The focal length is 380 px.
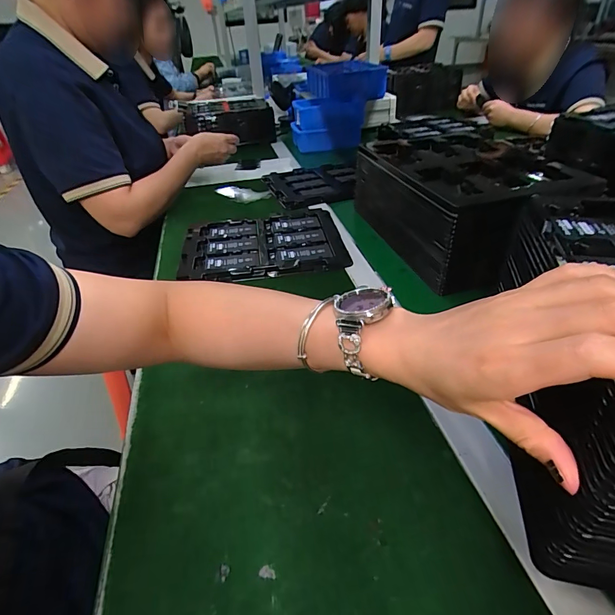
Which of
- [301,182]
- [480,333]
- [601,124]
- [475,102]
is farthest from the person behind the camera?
[475,102]

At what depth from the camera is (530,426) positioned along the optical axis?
20.3cm

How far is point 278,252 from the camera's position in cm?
66.1

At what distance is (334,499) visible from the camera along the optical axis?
321 millimetres

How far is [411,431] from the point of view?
0.372 m

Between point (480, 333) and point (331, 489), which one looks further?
point (331, 489)

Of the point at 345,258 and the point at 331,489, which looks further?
the point at 345,258

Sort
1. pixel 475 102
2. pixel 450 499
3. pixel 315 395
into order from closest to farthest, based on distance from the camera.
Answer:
pixel 450 499
pixel 315 395
pixel 475 102

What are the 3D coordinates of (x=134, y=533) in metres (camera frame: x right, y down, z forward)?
(-0.138, 0.180, 0.305)

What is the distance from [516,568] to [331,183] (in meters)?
0.823

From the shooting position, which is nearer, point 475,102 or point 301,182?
point 301,182

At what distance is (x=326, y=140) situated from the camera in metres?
1.197

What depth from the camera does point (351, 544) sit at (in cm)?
29.3

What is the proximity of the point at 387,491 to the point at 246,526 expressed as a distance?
0.394ft

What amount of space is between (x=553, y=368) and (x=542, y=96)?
1.358m

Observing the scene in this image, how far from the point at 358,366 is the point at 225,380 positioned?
8.21 inches

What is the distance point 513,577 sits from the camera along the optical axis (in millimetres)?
272

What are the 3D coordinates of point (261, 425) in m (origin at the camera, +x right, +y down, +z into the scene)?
(-0.047, 0.119, 0.386)

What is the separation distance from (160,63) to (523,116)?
1.629 metres

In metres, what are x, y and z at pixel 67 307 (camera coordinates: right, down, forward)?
(-0.162, 0.000, 0.258)

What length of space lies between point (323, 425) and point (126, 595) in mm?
200

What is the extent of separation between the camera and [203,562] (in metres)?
0.287

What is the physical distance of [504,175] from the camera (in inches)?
24.14
